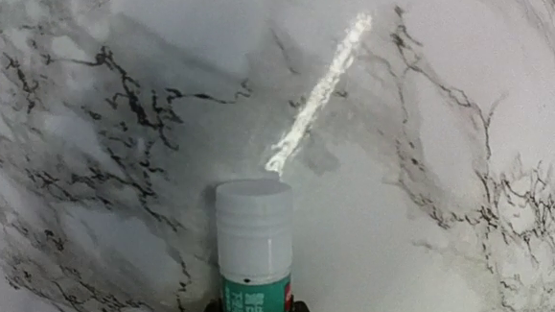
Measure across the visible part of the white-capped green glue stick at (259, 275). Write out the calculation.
Actual size ≈ 1.8 cm
Edges: (221, 275), (289, 275)
Size in pixels = 289 - 221 = 68 px
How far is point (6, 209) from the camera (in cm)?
8.6
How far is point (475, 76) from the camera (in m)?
0.096
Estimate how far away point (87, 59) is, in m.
0.084
